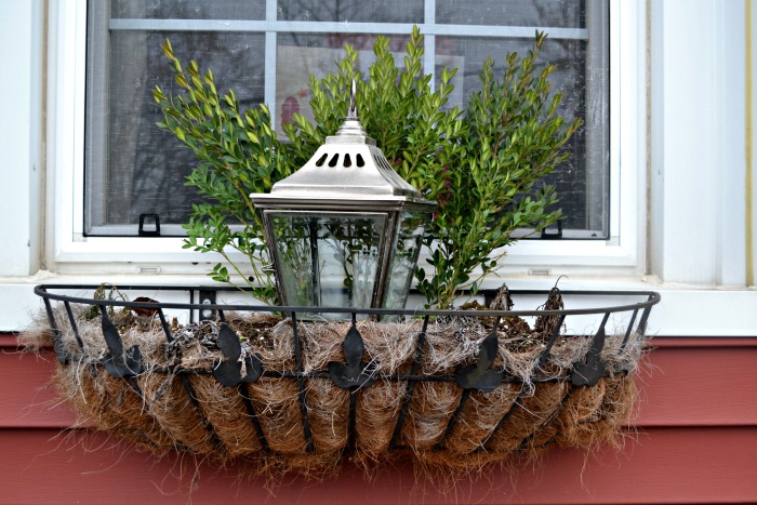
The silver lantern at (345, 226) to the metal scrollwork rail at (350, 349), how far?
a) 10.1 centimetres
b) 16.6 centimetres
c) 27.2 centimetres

b) 16.6 centimetres

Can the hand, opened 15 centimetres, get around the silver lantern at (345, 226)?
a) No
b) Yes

a) No

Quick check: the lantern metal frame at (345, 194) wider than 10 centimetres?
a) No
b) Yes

b) Yes

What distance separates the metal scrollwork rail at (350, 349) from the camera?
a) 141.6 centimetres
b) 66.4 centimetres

a) 141.6 centimetres

